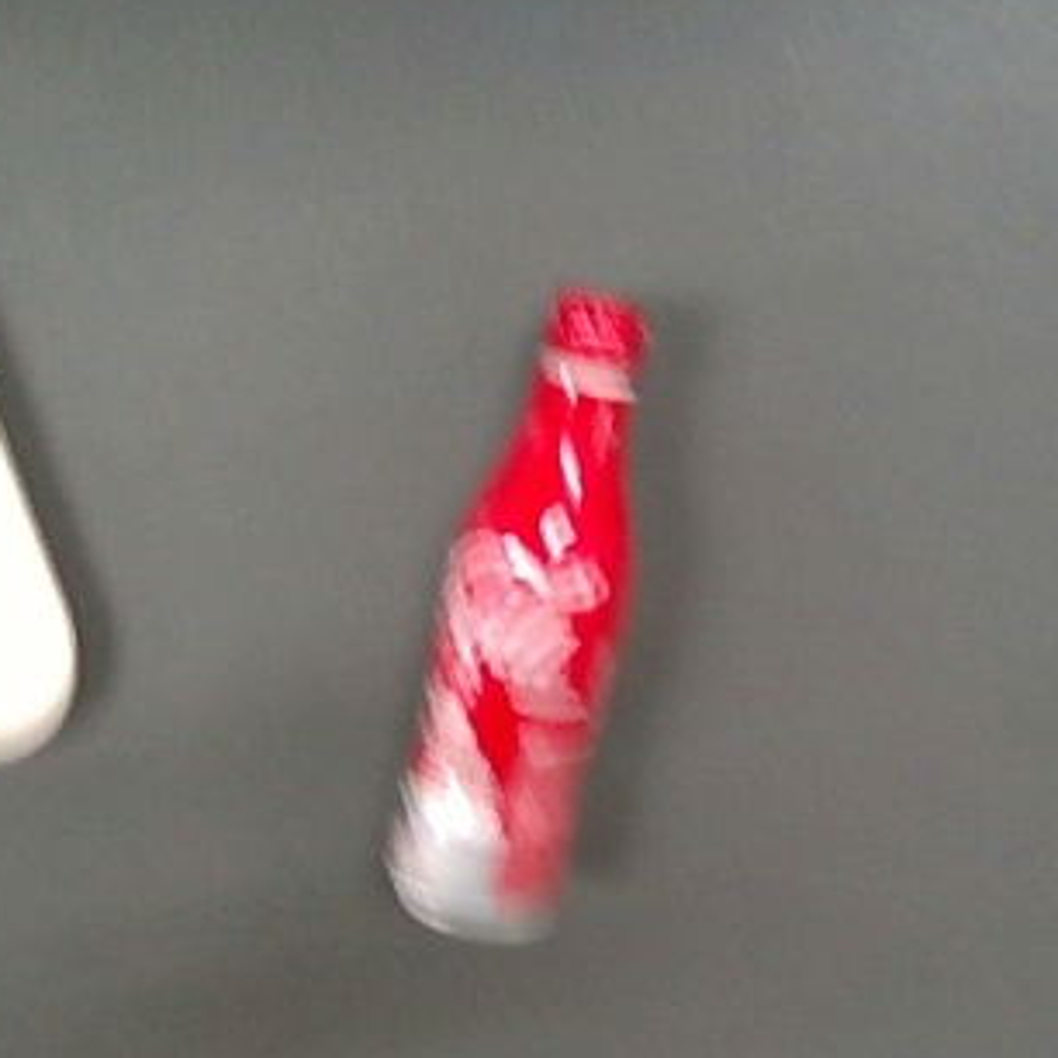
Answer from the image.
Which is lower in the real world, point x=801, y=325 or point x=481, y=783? Point x=801, y=325.
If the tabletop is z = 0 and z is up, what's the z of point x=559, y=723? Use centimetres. 3 cm.
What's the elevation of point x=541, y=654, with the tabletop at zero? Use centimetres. 4 cm.
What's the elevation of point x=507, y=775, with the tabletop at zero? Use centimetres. 3 cm.
